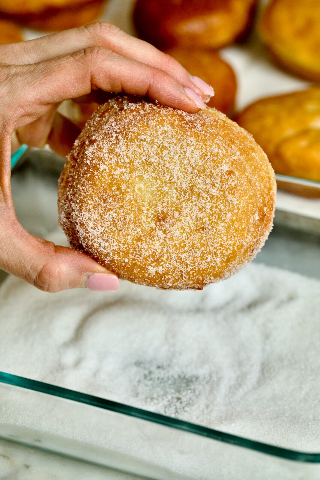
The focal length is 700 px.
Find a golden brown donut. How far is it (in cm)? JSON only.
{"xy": [165, 195], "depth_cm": 29.8}
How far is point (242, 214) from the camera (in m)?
0.302
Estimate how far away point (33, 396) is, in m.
0.309
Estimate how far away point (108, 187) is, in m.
0.300
